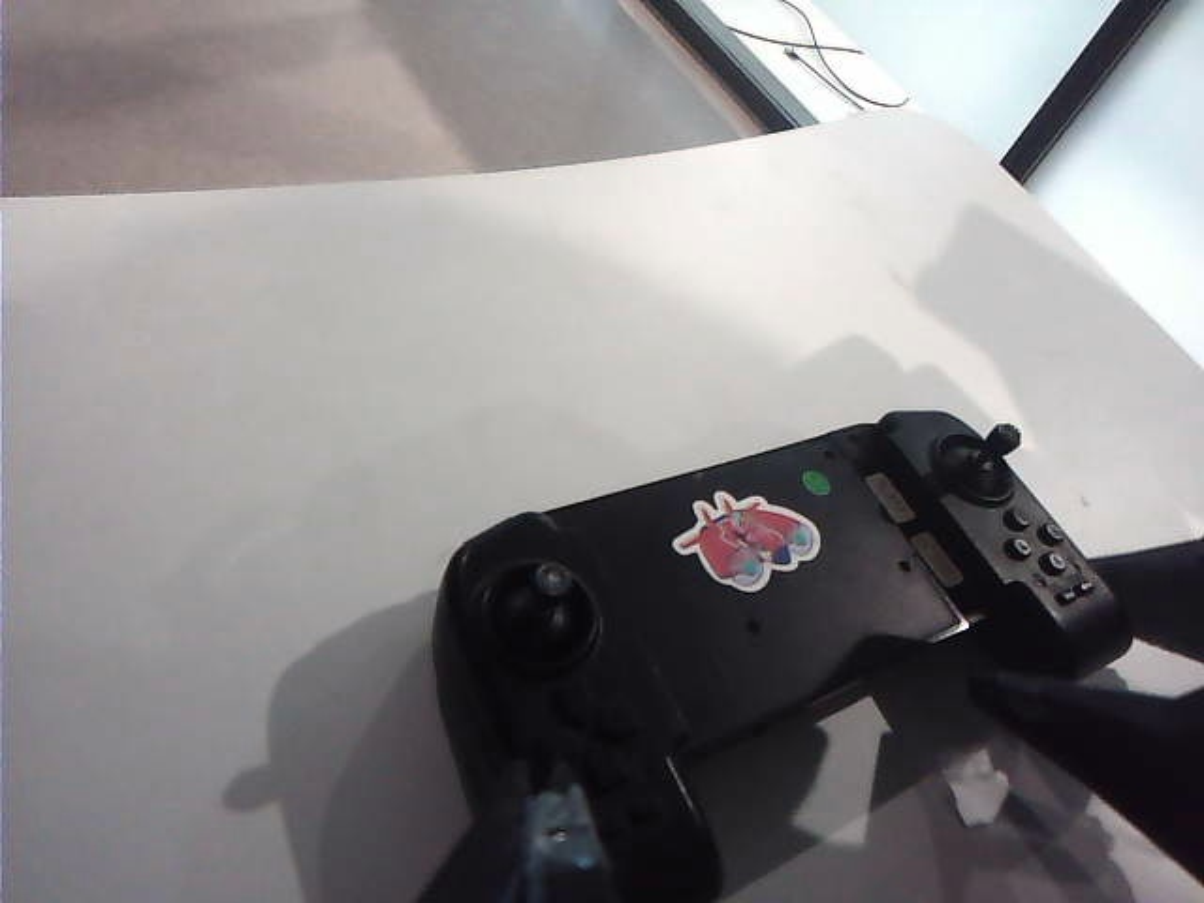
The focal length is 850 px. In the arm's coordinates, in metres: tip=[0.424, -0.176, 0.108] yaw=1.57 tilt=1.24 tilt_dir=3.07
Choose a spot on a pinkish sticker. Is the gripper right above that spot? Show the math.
Pinkish sticker: pixel (749, 537)
Going straight down, the gripper lands: below the image
Offset right in the image ≈ 0.075 m
Offset up in the image ≈ 0.125 m
Image right, in the arm's axes = (cos(yaw), sin(yaw)) = (cos(1.57), sin(1.57)) = (0.001, 1.000)
Image up, in the arm's axes = (-sin(yaw), cos(yaw)) = (-1.000, 0.001)
Move = offset right × image right + offset up × image up = 0.075 × (0.001, 1.000) + 0.125 × (-1.000, 0.001) = (-0.125, 0.075) m
Goal = tip + move = (0.424, -0.176) + (-0.125, 0.075) = (0.299, -0.101) m
Length of the move = √((-0.125)² + 0.075²) = 0.146 m
Lined up (within 0.02 m)? 0.146 ≥ 0.02, so no
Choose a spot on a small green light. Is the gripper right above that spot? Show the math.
Small green light: pixel (817, 480)
Going straight down, the gripper lands: below the image
Offset right in the image ≈ 0.103 m
Offset up in the image ≈ 0.155 m
Image right, in the arm's axes = (cos(yaw), sin(yaw)) = (cos(1.57), sin(1.57)) = (0.001, 1.000)
Image up, in the arm's axes = (-sin(yaw), cos(yaw)) = (-1.000, 0.001)
Move = offset right × image right + offset up × image up = 0.103 × (0.001, 1.000) + 0.155 × (-1.000, 0.001) = (-0.155, 0.103) m
Goal = tip + move = (0.424, -0.176) + (-0.155, 0.103) = (0.269, -0.073) m
Length of the move = √((-0.155)² + 0.103²) = 0.186 m
Lined up (within 0.02 m)? 0.186 ≥ 0.02, so no
